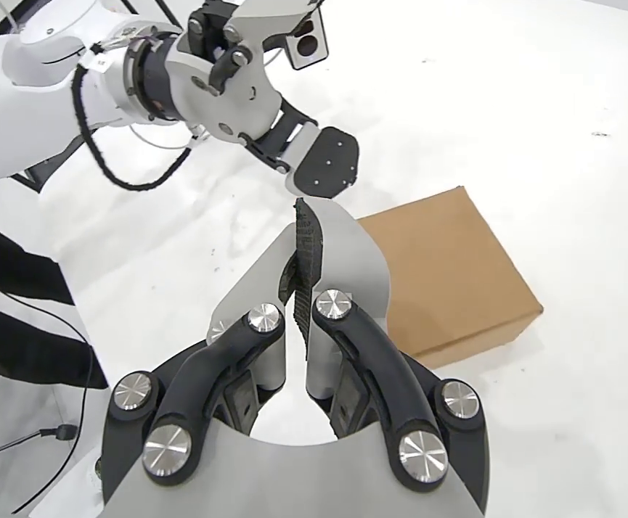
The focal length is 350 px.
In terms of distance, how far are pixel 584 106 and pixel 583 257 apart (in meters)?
0.14

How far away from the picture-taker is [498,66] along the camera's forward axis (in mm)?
314

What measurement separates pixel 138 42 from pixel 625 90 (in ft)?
1.26

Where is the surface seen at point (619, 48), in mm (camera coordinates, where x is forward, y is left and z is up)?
(277, -274, 186)

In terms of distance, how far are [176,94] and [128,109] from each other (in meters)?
0.06

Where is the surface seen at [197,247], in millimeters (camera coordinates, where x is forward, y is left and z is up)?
(364, 125, 10)

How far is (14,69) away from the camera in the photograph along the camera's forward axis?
0.776 ft

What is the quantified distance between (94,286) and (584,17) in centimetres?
59.0

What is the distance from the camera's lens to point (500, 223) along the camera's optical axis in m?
0.27

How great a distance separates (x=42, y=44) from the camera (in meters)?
0.23

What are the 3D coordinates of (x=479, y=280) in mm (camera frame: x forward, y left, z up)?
(179, -83, -12)

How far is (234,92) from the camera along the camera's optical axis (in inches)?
8.12

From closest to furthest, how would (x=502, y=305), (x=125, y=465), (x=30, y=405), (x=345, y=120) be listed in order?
(x=125, y=465) < (x=502, y=305) < (x=345, y=120) < (x=30, y=405)

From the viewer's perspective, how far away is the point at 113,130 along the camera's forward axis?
505 mm

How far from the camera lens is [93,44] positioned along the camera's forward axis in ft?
0.74

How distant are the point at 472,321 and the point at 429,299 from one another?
0.88 inches

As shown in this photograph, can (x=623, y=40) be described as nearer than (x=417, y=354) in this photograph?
No

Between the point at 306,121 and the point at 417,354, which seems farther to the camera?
the point at 306,121

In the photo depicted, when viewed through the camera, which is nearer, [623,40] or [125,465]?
[125,465]

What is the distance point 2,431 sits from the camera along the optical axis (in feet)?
3.78

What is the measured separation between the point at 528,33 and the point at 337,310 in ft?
1.28

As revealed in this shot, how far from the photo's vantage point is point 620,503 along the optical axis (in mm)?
191

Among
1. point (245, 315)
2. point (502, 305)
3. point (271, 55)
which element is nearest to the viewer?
point (245, 315)
